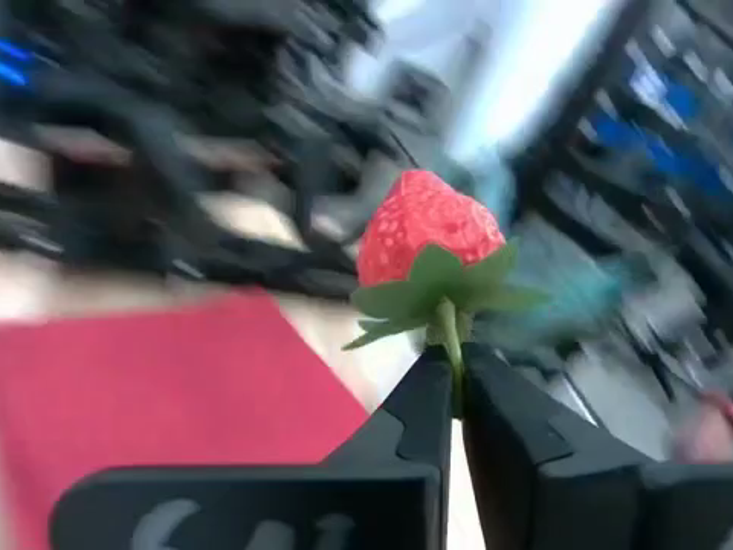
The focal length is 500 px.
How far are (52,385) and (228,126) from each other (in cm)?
19.4

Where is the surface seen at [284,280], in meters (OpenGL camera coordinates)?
(-0.080, -0.005, -0.499)

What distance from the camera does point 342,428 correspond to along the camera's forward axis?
378mm

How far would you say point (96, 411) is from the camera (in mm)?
314

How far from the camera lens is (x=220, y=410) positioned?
35.0 centimetres

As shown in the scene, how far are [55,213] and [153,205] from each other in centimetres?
23.6

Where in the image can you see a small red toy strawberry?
(428, 226)

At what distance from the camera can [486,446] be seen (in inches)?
3.12

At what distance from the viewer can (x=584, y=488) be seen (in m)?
0.04

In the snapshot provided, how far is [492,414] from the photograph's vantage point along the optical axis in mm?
74

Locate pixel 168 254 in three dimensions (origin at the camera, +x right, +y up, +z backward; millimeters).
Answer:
(-175, 18, -455)

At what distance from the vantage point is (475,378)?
86 mm

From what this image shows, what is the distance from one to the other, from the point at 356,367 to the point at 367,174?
19.4cm

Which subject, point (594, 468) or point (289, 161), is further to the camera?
point (289, 161)

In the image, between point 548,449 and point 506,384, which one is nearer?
point 548,449

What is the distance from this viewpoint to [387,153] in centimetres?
33.4

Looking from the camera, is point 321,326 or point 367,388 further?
point 321,326

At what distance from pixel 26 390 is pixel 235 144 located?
193mm
